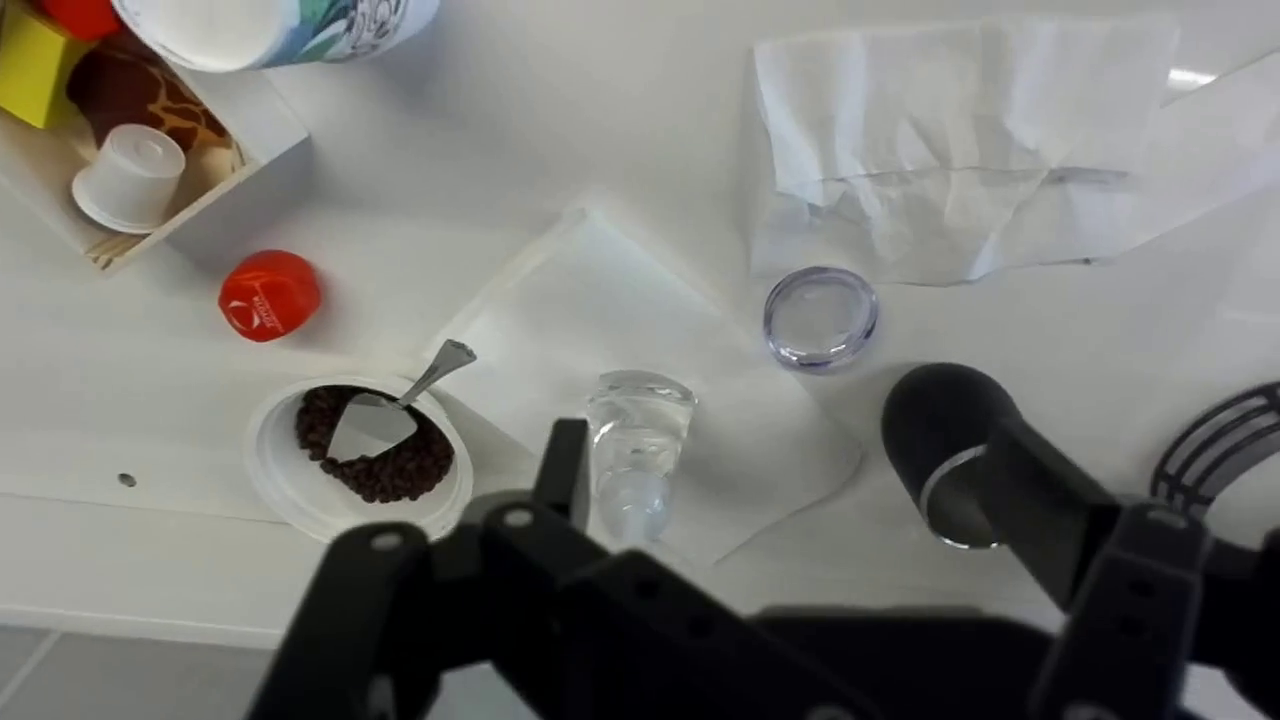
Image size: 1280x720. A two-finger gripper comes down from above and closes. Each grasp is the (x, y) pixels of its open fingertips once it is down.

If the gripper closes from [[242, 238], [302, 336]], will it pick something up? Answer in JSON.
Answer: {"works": true}

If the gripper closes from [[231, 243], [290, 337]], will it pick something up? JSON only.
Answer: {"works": true}

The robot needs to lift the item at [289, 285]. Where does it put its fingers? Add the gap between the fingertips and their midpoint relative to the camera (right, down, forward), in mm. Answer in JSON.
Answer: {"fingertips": [[227, 253], [321, 327]], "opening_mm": 71, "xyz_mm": [-238, -46, 474]}

